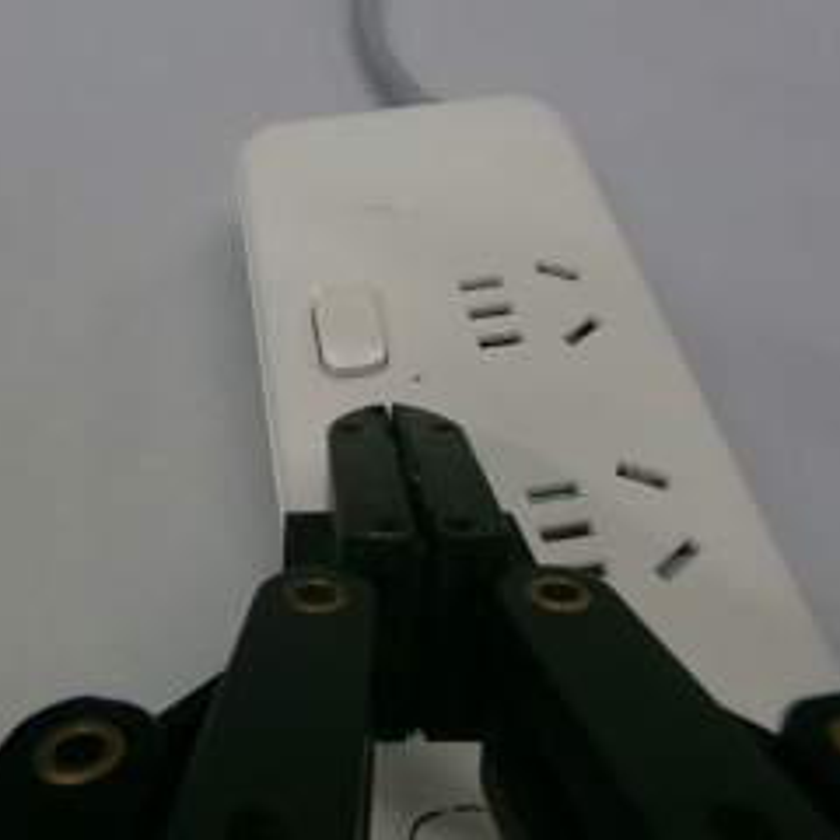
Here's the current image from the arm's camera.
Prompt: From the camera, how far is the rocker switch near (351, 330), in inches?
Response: 5.1 inches

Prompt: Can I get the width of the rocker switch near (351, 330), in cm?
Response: 1.1 centimetres

